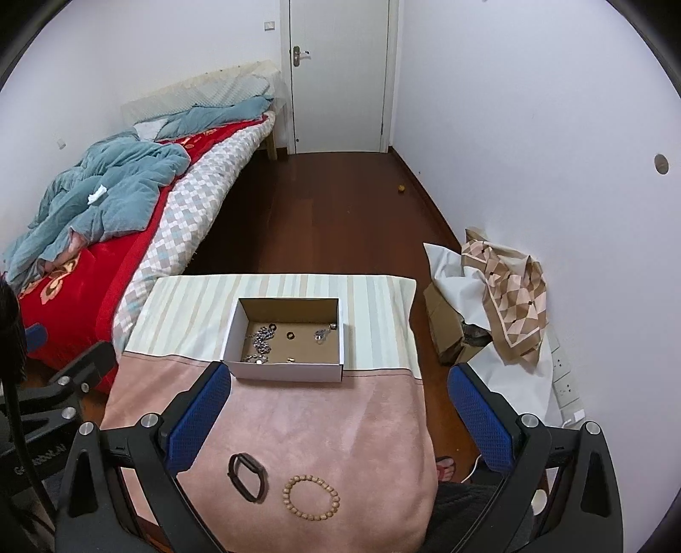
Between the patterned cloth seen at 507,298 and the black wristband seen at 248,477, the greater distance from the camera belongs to the patterned cloth.
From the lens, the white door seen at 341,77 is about 1680 mm away.
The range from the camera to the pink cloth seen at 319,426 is 361 mm.
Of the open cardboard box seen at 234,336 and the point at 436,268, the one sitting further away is the point at 436,268.
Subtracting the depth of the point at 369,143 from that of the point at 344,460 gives -1878 mm.
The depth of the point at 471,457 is 647 mm.
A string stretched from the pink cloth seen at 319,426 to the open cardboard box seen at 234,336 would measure 199 mm.
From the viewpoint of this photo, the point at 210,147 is 1101 mm away.
